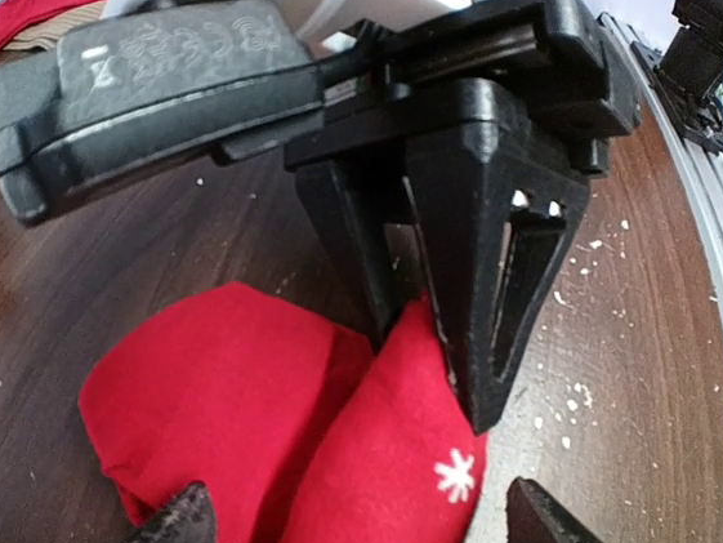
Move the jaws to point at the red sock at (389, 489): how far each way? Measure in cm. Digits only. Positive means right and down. (+0.6, -1.0)
